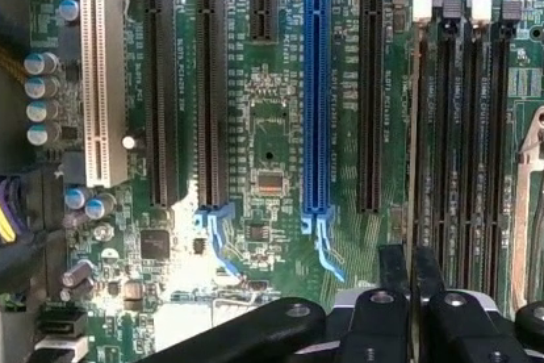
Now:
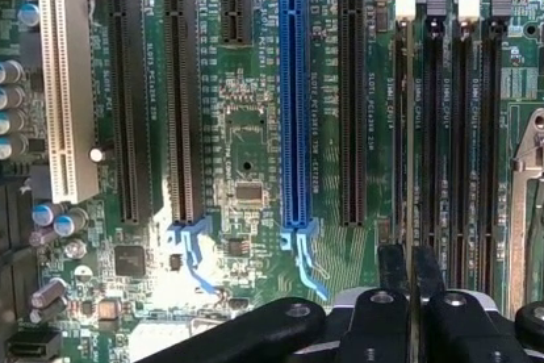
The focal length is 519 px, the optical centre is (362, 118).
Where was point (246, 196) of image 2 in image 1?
[267, 184]
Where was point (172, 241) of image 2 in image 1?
[199, 224]
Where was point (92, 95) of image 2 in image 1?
[124, 86]
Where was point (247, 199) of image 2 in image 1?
[268, 187]
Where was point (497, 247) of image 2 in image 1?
[502, 235]
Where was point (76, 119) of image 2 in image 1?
[111, 108]
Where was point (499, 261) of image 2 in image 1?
[504, 248]
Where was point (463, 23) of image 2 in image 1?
[475, 25]
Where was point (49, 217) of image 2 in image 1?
[80, 201]
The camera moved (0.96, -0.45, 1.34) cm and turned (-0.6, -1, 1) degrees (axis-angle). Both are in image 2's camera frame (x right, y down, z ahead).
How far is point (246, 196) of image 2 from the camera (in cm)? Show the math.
Same point in image 1: (267, 184)
Lens distortion: small
Without the rotation = (267, 184) rotated by (0.6, 1, -1) degrees = (278, 180)
Shift in x = 278 - 246 = 32 px
Pixels from centre = 278 - 362 = -84 px
Depth = (focal length * move right - pixels from centre * move ahead) / shift = (519 * 0.96 - (-84) * 1.34) / 32 = (498.24 - (-112.56)) / 32 = 610.8 / 32 = 19.1 cm
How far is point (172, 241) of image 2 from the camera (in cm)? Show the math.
Same point in image 1: (199, 224)
Lens distortion: small
Without the rotation = (199, 224) rotated by (0.6, 1, -1) degrees = (211, 221)
Shift in x = 211 - 172 = 39 px
Pixels from centre = 211 - 362 = -151 px
Depth = (focal length * move right - pixels from centre * move ahead) / shift = (519 * 0.96 - (-151) * 1.34) / 39 = (498.24 - (-202.34)) / 39 = 700.58 / 39 = 18.0 cm
